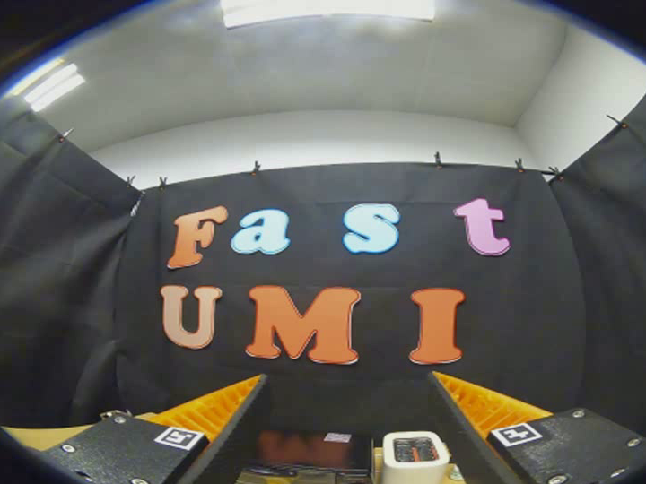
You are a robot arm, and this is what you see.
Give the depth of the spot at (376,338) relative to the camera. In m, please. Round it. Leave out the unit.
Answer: 0.90
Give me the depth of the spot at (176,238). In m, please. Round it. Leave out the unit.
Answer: 1.23
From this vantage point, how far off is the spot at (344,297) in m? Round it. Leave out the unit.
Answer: 0.97
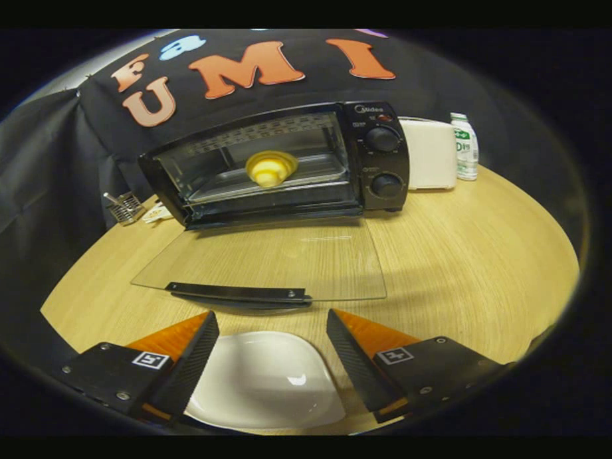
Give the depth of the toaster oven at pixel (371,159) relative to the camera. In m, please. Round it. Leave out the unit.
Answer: 0.24
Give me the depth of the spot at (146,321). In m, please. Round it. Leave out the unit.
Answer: 0.20
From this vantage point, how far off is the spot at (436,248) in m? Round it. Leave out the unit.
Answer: 0.24
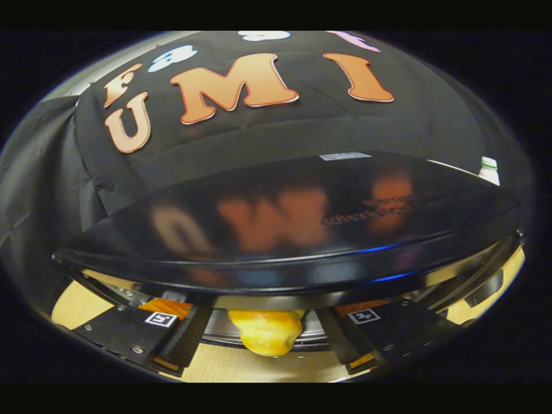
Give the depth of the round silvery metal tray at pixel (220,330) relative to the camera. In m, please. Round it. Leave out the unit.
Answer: 0.13
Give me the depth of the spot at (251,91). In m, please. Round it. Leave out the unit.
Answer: 0.52
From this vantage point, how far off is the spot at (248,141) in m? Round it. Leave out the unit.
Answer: 0.62
